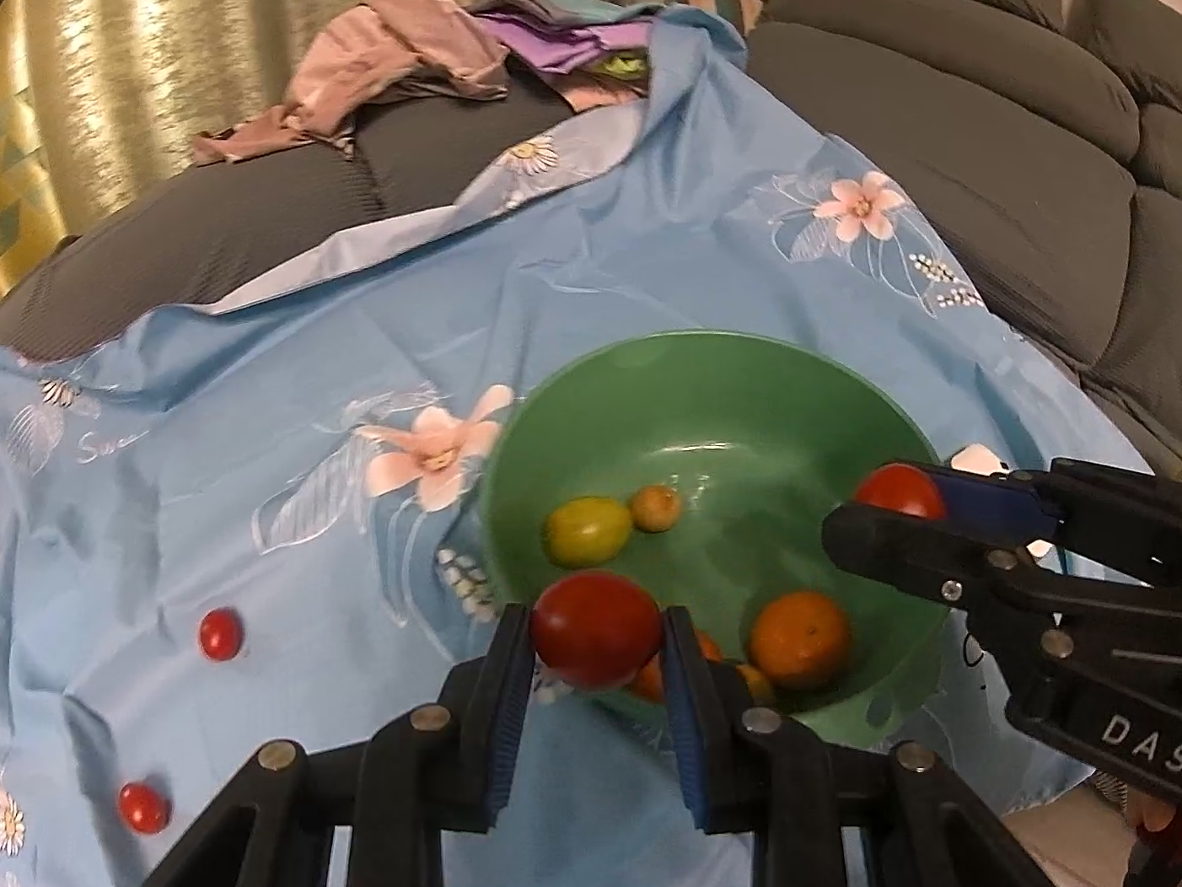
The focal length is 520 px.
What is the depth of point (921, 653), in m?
0.152
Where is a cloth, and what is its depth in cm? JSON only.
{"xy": [281, 379], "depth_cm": 38.3}
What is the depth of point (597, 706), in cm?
18.9
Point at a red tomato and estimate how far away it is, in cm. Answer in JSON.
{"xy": [596, 631], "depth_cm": 10.7}
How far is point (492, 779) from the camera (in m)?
0.070
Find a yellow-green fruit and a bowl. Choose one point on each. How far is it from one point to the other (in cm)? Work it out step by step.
Yellow-green fruit: at (589, 530), depth ≈ 25.0 cm
Bowl: at (770, 379), depth ≈ 27.3 cm
Difference across the image ≈ 12.8 cm
Depth difference = 27.3 - 25.0 = 2.3 cm
Total distance = √(difference across the image² + depth difference²) = √(12.8² + 2.3²) = 13.0 cm
